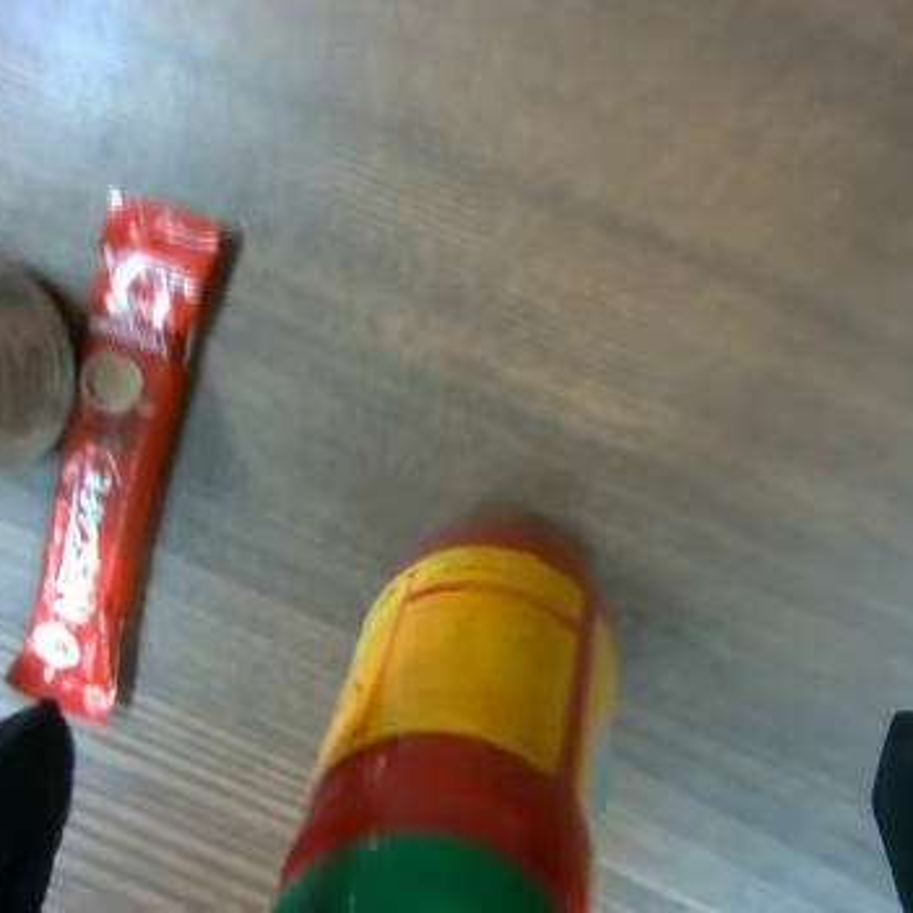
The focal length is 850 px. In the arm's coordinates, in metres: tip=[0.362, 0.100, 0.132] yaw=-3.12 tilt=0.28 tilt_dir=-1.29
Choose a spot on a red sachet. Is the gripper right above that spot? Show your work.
Red sachet: at (115, 508)
Going straight down, the gripper lands at: (513, 485)
Gap right in the picture ≈ -0.114 m
Gap up in the picture ≈ -0.009 m
Picture right, in the arm's axes = (cos(yaw), sin(yaw)) = (cos(-3.12), sin(-3.12)) = (-1.000, -0.022)
Picture up, in the arm's axes = (-sin(yaw), cos(yaw)) = (0.022, -1.000)
Move = gap right × picture right + gap up × picture up = -0.114 × (-1.000, -0.022) + (-0.009) × (0.022, -1.000) = (0.114, 0.012) m
Target = tip + move = (0.362, 0.100) + (0.114, 0.012) = (0.476, 0.112) m
Distance to move = √(0.114² + 0.012²) = 0.115 m
Lined up (within 0.02 m)? 0.115 ≥ 0.02, so no
